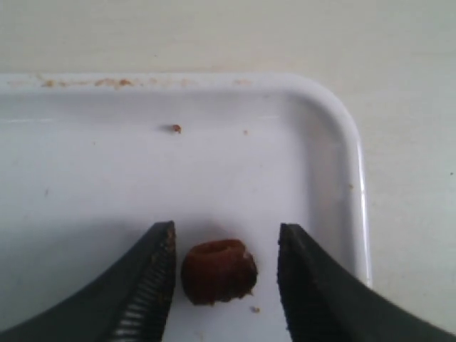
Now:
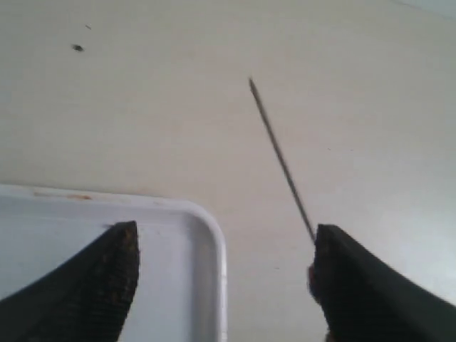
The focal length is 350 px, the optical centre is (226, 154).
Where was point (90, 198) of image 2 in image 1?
[130, 83]
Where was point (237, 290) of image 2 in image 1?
[386, 210]
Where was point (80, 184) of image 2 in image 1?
[115, 66]
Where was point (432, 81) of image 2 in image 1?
out of view
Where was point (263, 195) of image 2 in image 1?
[417, 54]
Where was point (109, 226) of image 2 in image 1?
[169, 126]
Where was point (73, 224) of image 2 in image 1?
[114, 127]
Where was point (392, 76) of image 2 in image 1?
out of view
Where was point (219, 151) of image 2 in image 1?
out of view
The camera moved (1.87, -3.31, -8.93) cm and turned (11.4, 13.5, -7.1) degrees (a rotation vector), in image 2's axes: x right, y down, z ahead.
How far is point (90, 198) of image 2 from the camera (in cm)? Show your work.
In image 1: (130, 83)
Lens distortion: small
With the camera's turn undone = (130, 83) rotated by (-11.4, -13.5, 7.1) degrees = (43, 133)
Parallax in y = 133 - 198 = -65 px
Pixels from centre = 133 - 154 = -21 px
Depth = (focal length × move down - pixels from centre × move ahead) / parallax = (350 × (-3.31) - (-21) × (-8.93)) / (-65) = (-1158.5 - 187.53) / (-65) = -1346.03 / (-65) = 20.7 cm
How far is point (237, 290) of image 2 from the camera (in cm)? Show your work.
In image 1: (386, 210)
Lens distortion: small
With the camera's turn undone = (386, 210) rotated by (-11.4, -13.5, 7.1) degrees = (288, 292)
Parallax in x = 288 - 237 = 51 px
Pixels from centre = 288 - 226 = 62 px
Depth = (focal length × move right - pixels from centre × move ahead) / parallax = (350 × 1.87 - 62 × (-8.93)) / 51 = (654.5 - (-553.66)) / 51 = 1208.16 / 51 = 23.7 cm
